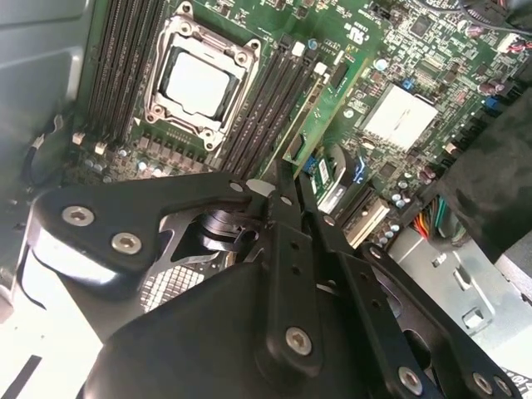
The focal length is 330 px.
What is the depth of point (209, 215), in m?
0.113
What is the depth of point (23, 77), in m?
0.210
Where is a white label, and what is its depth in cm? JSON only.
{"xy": [324, 172], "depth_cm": 25.3}
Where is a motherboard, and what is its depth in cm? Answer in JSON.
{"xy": [368, 93], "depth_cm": 26.6}
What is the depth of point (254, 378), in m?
0.062
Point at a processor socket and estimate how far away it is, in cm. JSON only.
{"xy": [204, 74], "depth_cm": 25.9}
